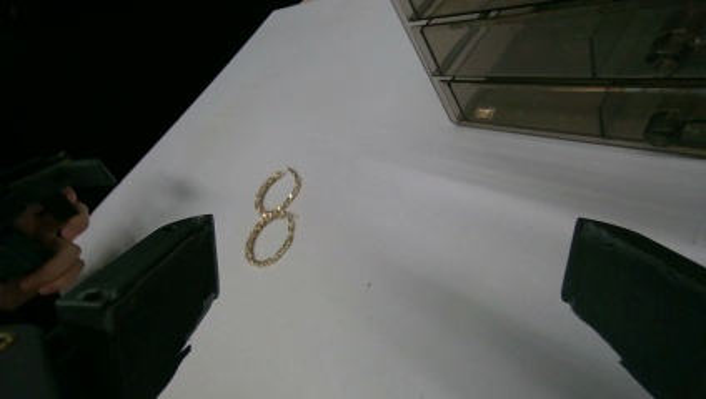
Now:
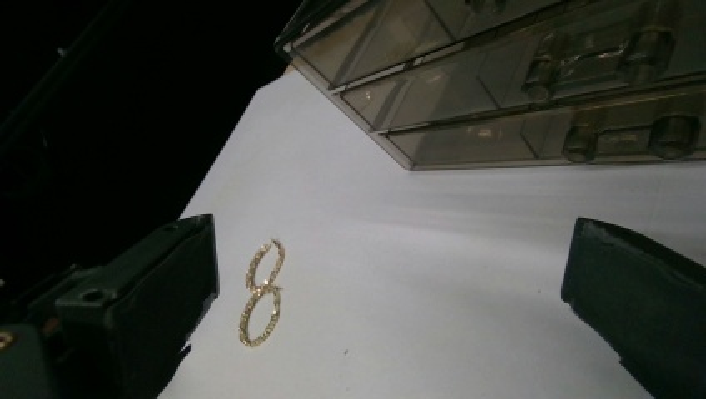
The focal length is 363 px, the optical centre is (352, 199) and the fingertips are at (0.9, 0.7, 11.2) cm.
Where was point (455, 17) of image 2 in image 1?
out of view
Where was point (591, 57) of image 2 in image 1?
out of view
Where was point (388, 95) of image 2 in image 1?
[459, 41]
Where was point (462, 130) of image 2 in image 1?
[531, 93]
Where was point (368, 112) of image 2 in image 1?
[440, 54]
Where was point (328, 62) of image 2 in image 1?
out of view
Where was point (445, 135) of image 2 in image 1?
[508, 95]
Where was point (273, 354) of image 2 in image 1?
[285, 279]
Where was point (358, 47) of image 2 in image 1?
out of view
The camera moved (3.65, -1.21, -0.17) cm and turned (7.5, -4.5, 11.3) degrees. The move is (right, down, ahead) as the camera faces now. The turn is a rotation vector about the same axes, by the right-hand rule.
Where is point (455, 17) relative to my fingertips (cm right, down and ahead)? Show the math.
Same point in image 1: out of view, so can't triangulate
Estimated depth ≈ 10.9 cm
Right of the camera = (x − centre x) × depth ÷ focal length = (455 − 352) × 10.9 ÷ 363 = 3.1 cm
Down from the camera = (y − centre y) × depth ÷ focal length = (17 − 199) × 10.9 ÷ 363 = -5.5 cm
Offset = (right, down, depth) − fingertips = (3.1, -5.5, 10.9) − (0.9, 0.7, 11.2) = (2.2, -6.2, -0.3) cm
Between the fingers? no
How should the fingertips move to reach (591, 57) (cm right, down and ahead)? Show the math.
Same point in image 1: out of view, so can't triangulate
Estimated depth ≈ 9.7 cm
Right of the camera = (x − centre x) × depth ÷ focal length = (591 − 352) × 9.7 ÷ 363 = 6.4 cm
Down from the camera = (y − centre y) × depth ÷ focal length = (57 − 199) × 9.7 ÷ 363 = -3.8 cm
Offset = (right, down, depth) − fingertips = (6.4, -3.8, 9.7) − (0.9, 0.7, 11.2) = (5.5, -4.5, -1.5) cm
Between the fingers? no
